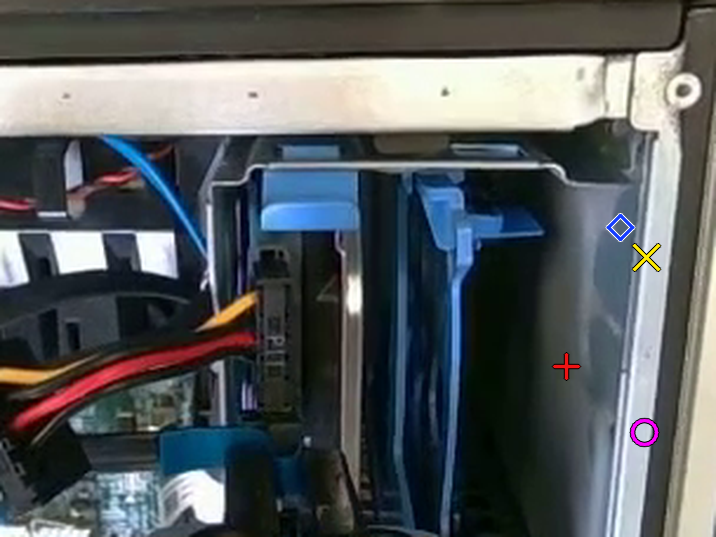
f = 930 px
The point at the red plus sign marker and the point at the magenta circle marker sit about 4.7 centimeters from each other.
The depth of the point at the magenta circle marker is 15.9 centimeters.
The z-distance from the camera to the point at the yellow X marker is 15.2 centimeters.
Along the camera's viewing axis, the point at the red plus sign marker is 20.6 centimeters out.
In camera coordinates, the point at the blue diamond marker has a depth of 17.0 centimeters.
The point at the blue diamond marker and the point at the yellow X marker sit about 2.0 centimeters from each other.
